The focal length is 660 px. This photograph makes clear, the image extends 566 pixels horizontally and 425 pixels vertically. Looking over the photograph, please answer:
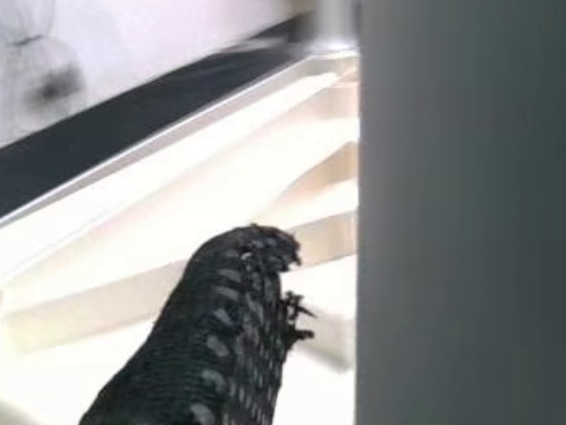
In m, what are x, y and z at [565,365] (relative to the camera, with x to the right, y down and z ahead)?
(0.018, 0.010, 0.040)

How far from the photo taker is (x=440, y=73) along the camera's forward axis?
0.116 ft

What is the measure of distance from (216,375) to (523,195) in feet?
0.14

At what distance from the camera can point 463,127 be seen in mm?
36

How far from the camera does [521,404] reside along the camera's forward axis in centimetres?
4.3

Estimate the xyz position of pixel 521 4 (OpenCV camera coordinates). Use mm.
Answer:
(12, -11, 32)

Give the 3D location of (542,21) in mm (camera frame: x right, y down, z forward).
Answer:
(13, -10, 32)

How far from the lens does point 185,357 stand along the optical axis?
0.227 feet

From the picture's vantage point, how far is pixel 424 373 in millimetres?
45

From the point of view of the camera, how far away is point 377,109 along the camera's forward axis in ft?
0.13

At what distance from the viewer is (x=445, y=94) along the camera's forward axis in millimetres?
36

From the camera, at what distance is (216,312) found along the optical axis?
7.5 cm

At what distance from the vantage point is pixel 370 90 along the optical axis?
0.04 meters

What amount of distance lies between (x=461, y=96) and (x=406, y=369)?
0.067 feet

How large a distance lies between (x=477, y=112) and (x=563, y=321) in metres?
0.01
